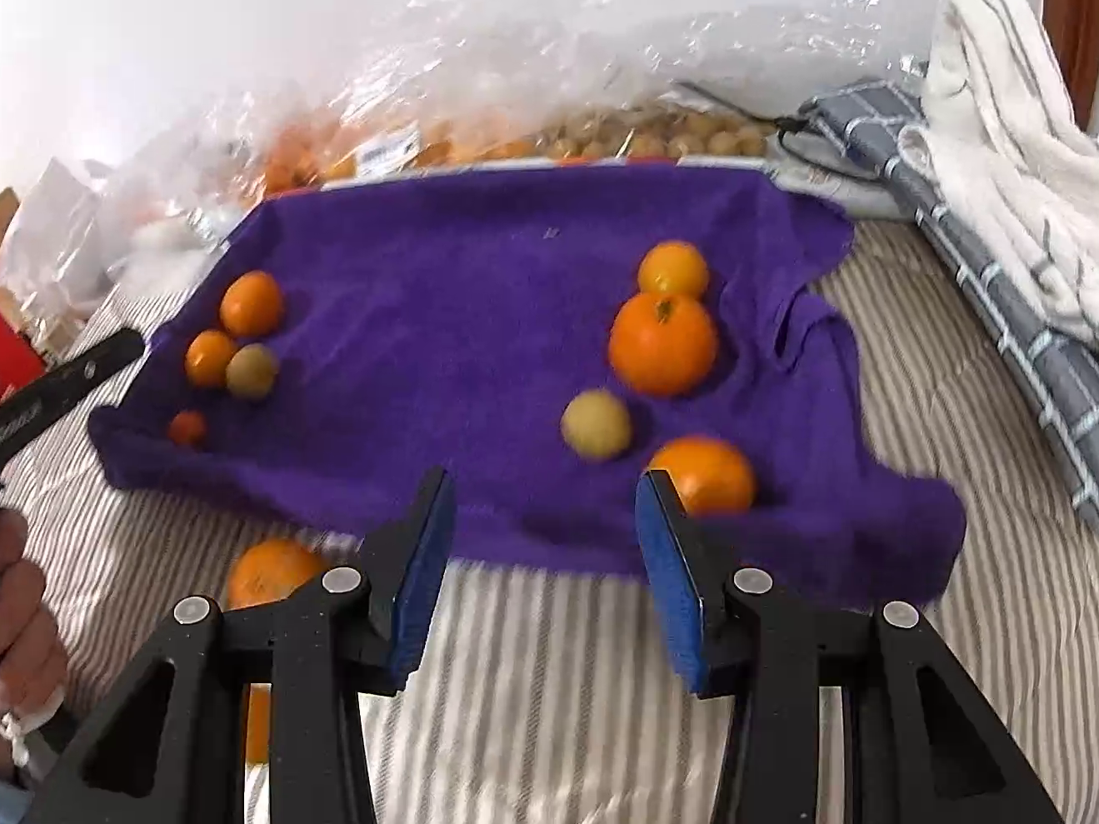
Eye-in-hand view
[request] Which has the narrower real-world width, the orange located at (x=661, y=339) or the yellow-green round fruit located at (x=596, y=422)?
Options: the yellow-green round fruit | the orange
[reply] the yellow-green round fruit
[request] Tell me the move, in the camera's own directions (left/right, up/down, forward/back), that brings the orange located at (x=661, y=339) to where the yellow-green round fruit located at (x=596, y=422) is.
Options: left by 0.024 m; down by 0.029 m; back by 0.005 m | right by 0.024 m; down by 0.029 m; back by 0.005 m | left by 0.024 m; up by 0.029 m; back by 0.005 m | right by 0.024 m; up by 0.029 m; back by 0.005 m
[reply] left by 0.024 m; down by 0.029 m; back by 0.005 m
